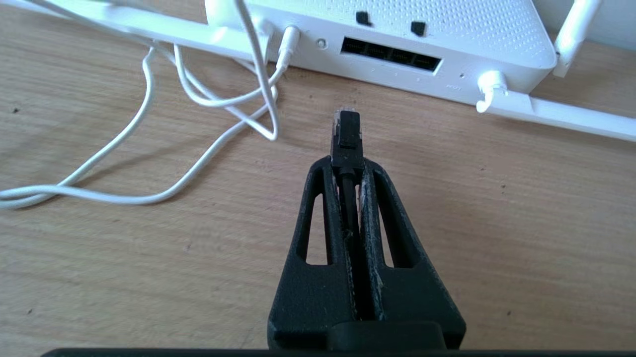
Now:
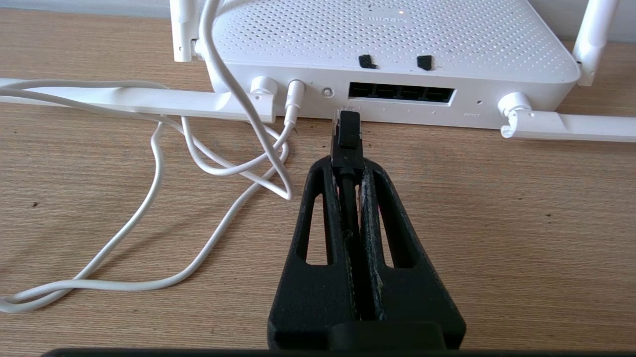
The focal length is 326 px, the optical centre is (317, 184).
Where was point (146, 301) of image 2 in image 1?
[128, 213]
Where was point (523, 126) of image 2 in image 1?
[497, 103]
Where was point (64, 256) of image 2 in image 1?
[47, 163]
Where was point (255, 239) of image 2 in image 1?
[236, 172]
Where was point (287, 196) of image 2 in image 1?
[272, 137]
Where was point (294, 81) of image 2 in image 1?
[290, 27]
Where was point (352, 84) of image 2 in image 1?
[345, 39]
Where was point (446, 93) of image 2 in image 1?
[433, 62]
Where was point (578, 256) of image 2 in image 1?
[520, 223]
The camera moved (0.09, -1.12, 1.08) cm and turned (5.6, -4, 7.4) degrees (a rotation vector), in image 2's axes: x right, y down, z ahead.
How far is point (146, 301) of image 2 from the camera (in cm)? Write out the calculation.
Same point in image 1: (128, 213)
Lens distortion: small
Corrected for the turn = (128, 213) rotated by (-5.6, 4, -7.4) degrees = (162, 266)
Disparity in y = 266 - 301 = -35 px
Pixels from centre = 266 - 184 = 82 px
Depth = (focal length * move down - pixels from centre * move ahead) / disparity = (326 * (-1.12) - 82 * 1.08) / (-35) = (-365.12 - 88.56) / (-35) = -453.68 / (-35) = 13.0 cm
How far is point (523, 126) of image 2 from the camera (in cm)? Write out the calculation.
Same point in image 1: (497, 103)
Lens distortion: small
Corrected for the turn = (497, 103) rotated by (-5.6, 4, -7.4) degrees = (513, 109)
Disparity in y = 109 - 126 = -17 px
Pixels from centre = 109 - 184 = -75 px
Depth = (focal length * move down - pixels from centre * move ahead) / disparity = (326 * (-1.12) - (-75) * 1.08) / (-17) = (-365.12 - (-81)) / (-17) = -284.12 / (-17) = 16.7 cm
